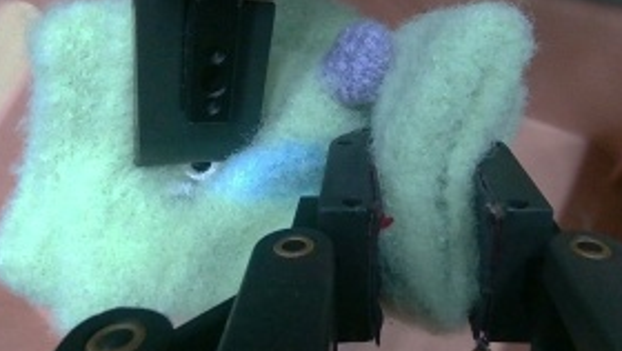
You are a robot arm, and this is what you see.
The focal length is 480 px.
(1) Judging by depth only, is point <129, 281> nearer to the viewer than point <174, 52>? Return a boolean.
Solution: false
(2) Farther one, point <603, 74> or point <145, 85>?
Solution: point <603, 74>
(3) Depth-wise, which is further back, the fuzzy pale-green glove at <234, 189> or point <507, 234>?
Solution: fuzzy pale-green glove at <234, 189>
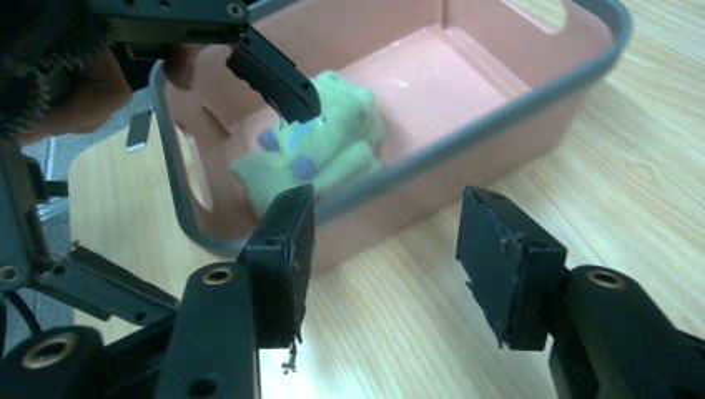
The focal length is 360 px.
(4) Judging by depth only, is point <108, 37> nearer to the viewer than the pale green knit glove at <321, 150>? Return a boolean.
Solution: true
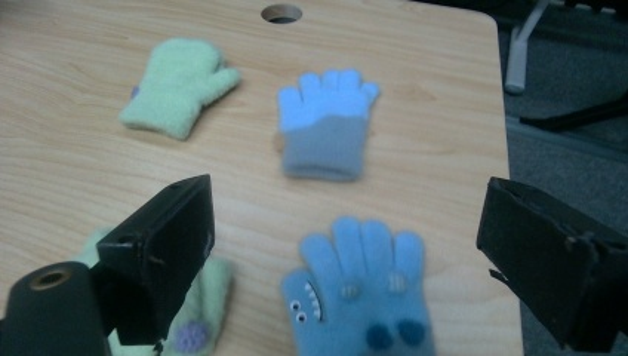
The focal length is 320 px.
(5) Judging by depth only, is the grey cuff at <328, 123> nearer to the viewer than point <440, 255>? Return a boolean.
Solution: false
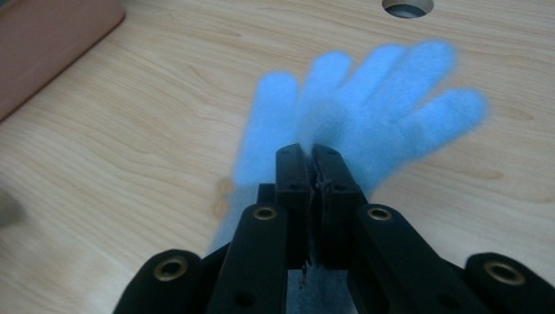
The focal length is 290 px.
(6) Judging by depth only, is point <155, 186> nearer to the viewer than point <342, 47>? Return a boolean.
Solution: true
